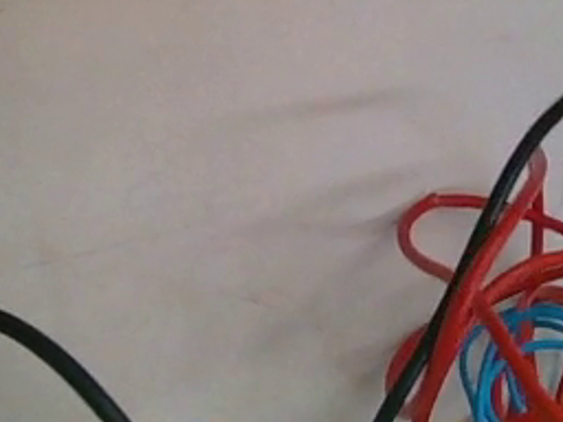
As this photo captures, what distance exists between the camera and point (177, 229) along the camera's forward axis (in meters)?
0.182

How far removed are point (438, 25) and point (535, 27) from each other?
0.143ft

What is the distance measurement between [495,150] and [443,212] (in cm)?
3.1

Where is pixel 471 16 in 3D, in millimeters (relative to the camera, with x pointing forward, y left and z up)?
(252, -57, 58)

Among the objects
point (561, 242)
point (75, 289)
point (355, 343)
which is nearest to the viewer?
point (75, 289)

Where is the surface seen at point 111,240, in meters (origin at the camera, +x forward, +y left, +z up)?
(0.174, 0.034, -0.006)

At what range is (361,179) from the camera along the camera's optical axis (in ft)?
0.697

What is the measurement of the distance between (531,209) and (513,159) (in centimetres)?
1.5

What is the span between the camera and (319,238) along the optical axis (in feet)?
0.661

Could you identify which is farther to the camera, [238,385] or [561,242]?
[561,242]

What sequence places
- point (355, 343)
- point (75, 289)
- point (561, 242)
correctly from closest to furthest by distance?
point (75, 289), point (355, 343), point (561, 242)

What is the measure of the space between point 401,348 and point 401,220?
1.24 inches

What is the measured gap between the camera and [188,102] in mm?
191

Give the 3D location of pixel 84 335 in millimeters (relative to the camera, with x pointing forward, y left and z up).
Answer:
(166, 37, -23)

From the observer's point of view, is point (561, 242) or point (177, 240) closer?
point (177, 240)

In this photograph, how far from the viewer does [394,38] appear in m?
0.232

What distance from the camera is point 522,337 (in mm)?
210

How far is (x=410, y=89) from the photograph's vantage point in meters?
0.230

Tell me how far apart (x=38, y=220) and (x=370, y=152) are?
86 millimetres

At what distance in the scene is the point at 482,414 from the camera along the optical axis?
0.654 feet

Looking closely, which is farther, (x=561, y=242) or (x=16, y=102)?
(x=561, y=242)

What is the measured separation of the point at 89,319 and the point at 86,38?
0.059 meters

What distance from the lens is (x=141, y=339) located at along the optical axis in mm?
172
